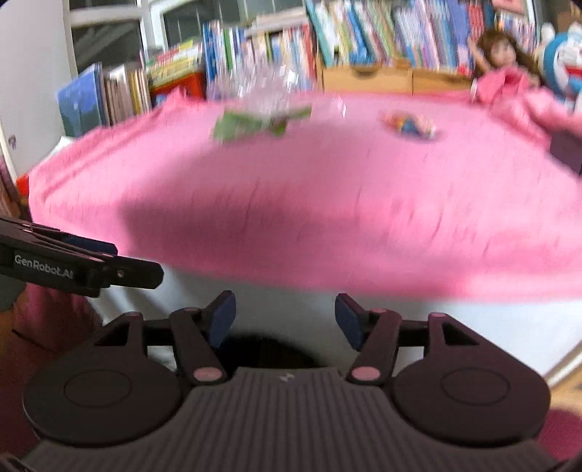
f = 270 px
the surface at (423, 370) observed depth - 0.053 m.
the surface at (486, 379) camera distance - 0.044 m.
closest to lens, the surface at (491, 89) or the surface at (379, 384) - The surface at (379, 384).
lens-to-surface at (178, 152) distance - 0.360 m.
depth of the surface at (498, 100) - 0.372 m.
